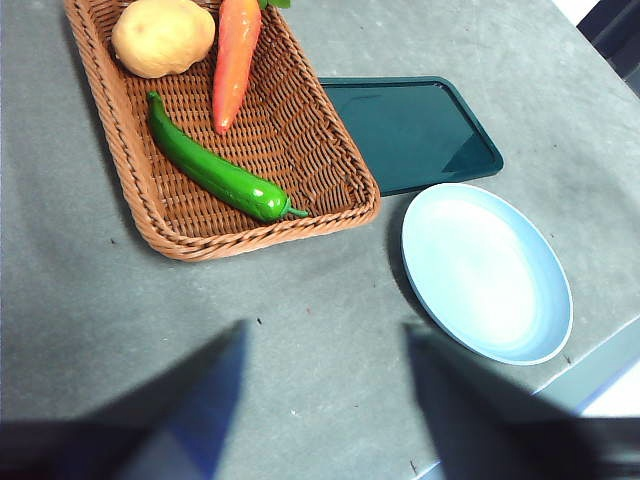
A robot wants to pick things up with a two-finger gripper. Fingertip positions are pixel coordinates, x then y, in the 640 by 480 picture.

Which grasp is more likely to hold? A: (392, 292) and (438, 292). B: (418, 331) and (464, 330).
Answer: A

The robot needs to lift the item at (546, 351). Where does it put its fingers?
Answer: [[525, 331], [551, 365]]

